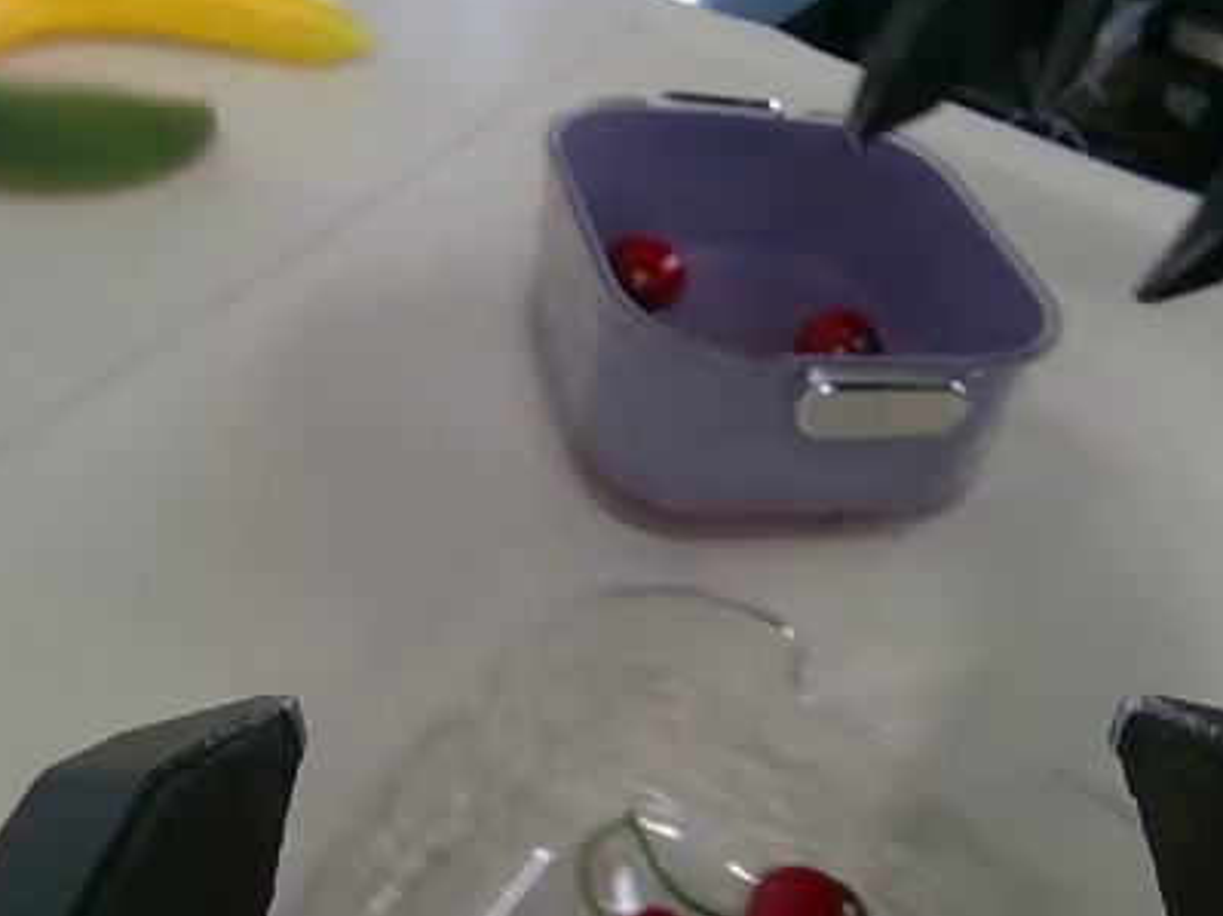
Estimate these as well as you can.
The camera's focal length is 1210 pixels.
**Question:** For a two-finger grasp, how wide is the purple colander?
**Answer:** ~16.3 centimetres.

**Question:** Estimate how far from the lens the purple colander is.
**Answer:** ~33.8 centimetres.

